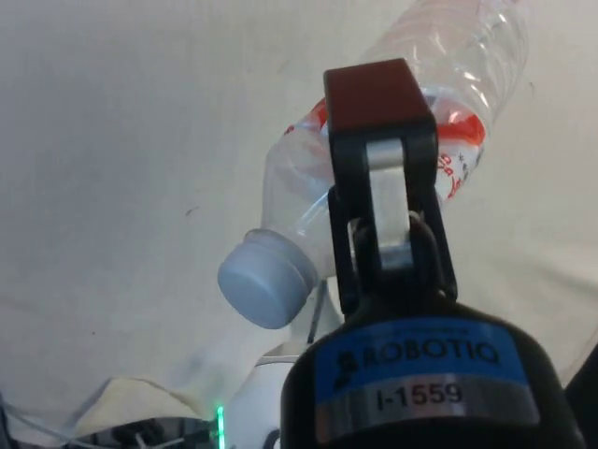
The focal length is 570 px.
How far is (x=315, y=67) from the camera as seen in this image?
1.577 feet

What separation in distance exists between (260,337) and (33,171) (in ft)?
1.035

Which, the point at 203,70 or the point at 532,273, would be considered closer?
the point at 203,70

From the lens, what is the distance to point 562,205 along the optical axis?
62.4cm

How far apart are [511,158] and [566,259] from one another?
18.5 centimetres

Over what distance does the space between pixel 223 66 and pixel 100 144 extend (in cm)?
13.0

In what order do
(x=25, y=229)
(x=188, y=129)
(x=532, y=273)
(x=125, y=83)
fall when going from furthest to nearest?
(x=532, y=273)
(x=25, y=229)
(x=188, y=129)
(x=125, y=83)

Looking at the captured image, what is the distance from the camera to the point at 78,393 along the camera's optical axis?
72.2cm

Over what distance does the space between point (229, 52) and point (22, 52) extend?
157 mm

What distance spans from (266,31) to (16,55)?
0.634ft

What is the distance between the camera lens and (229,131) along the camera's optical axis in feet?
1.668

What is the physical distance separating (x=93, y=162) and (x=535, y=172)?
43.4 cm

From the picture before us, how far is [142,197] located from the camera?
0.543 metres

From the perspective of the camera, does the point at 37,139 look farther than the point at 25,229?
No

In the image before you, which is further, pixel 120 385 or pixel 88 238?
pixel 120 385

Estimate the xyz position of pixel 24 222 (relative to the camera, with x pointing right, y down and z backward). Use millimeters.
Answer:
(-262, -12, -543)

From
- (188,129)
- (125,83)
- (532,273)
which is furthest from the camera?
(532,273)

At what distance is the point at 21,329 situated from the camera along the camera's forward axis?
25.06 inches

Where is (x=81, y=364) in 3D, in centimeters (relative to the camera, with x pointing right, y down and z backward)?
(-26.3, 15.5, -68.8)

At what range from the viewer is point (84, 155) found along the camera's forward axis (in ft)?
1.657

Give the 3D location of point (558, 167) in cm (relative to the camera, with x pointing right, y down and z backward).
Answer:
(26.4, -6.9, -58.9)

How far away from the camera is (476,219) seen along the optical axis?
0.621 meters

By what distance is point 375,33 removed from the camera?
0.469 metres
